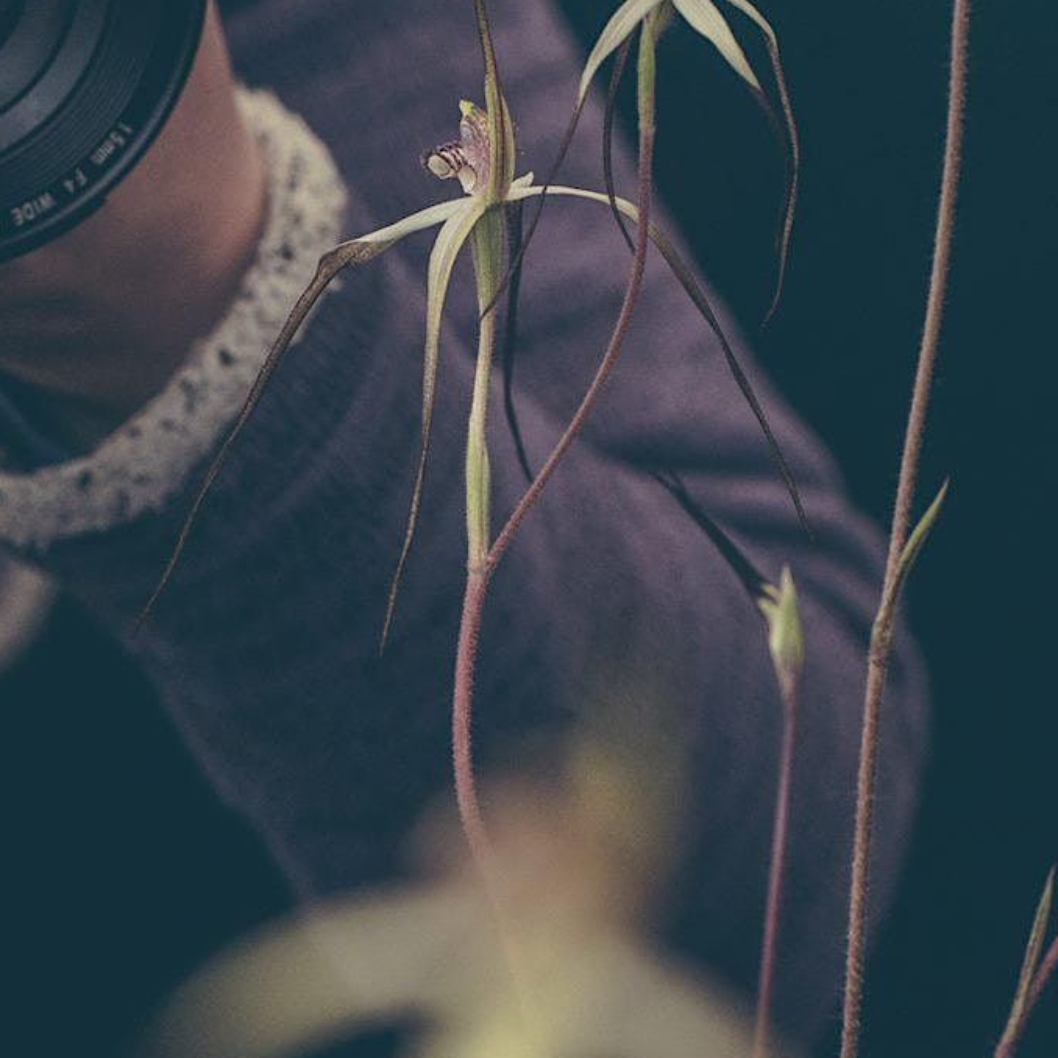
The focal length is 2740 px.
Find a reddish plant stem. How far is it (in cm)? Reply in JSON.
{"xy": [623, 312], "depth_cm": 36.5}
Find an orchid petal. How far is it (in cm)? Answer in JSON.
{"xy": [431, 367], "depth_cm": 36.7}
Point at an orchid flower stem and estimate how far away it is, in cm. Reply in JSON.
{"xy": [461, 745], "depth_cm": 37.9}
